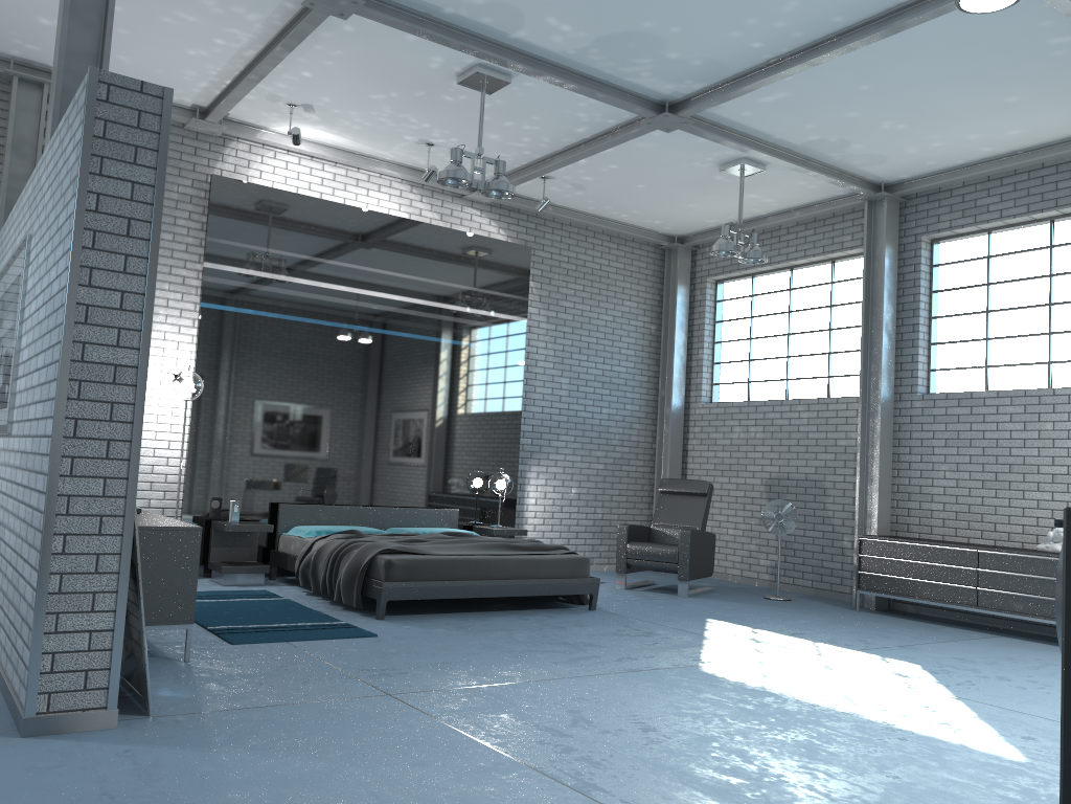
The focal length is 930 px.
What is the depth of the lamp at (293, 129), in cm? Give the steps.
Edges: (292, 103), (294, 146)
True span ~ 35.8 cm
Apparent span = sqrt((294 - 292)**2 + (146 - 103)**2) = 43 px
Distance from the camera = focal length * true span / apparent span = 930 * 35.8 / 43 = 774.3 cm
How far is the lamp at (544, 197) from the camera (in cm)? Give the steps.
Edges: (547, 174), (541, 211)
True span ~ 36.9 cm
Apparent span = sqrt((547 - 541)**2 + (211 - 174)**2) = 37 px
Distance from the camera = focal length * true span / apparent span = 930 * 36.9 / 37 = 927.5 cm
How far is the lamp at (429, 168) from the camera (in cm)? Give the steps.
Edges: (429, 141), (428, 182)
True span ~ 37.4 cm
Apparent span = sqrt((429 - 428)**2 + (182 - 141)**2) = 41 px
Distance from the camera = focal length * true span / apparent span = 930 * 37.4 / 41 = 848.3 cm
